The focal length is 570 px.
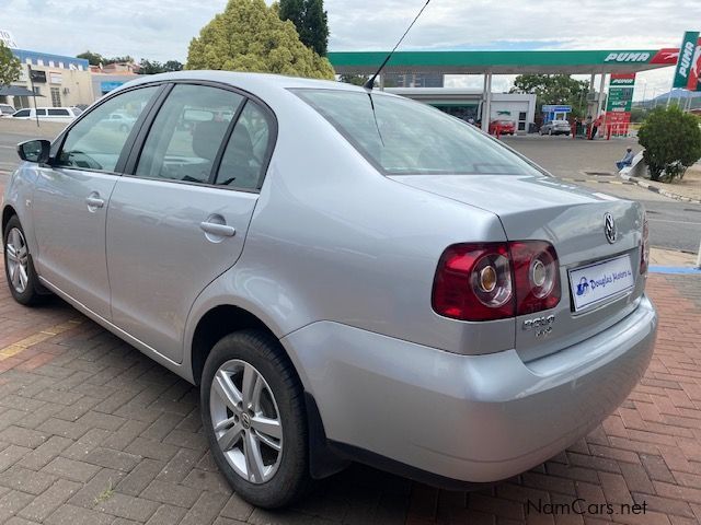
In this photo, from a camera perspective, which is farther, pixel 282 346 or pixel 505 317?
pixel 282 346

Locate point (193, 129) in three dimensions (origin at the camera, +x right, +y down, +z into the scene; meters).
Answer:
(-0.75, -0.63, 2.71)

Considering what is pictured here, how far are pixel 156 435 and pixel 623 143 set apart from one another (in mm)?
39817

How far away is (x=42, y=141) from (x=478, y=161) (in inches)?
114

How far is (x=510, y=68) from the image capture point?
1487 inches

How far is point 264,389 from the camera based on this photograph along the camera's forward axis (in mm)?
2182

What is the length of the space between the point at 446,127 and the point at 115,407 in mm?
2259

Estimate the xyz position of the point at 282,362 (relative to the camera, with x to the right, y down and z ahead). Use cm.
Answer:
(-25, 36, 207)

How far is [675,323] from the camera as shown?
15.8 feet

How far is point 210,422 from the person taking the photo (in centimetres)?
246

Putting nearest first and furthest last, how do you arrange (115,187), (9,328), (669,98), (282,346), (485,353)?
(485,353) → (282,346) → (115,187) → (9,328) → (669,98)

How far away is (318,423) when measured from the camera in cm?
200

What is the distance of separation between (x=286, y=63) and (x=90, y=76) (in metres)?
51.9

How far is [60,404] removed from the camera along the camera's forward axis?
3.02m

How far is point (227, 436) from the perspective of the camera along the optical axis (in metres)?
2.38

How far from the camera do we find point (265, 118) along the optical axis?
237 centimetres

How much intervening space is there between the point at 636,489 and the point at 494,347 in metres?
1.43

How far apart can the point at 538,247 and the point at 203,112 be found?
5.59 ft

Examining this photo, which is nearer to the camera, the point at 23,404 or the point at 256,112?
the point at 256,112

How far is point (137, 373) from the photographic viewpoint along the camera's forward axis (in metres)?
3.41

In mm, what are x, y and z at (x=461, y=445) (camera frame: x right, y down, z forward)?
(328, 541, 1688)

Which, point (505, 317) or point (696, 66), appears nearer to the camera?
point (505, 317)

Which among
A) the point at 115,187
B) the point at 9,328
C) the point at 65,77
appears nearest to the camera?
the point at 115,187
